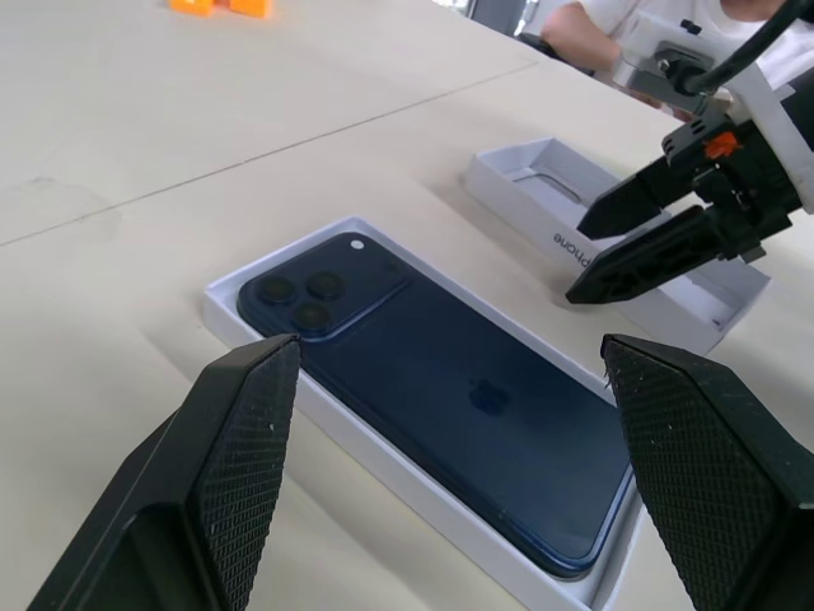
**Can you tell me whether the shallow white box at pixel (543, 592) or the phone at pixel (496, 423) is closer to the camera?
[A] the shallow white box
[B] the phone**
A

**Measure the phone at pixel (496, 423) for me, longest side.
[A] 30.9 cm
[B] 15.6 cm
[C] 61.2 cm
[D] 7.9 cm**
B

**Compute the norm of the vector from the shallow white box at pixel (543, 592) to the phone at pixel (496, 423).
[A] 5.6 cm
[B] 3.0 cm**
A

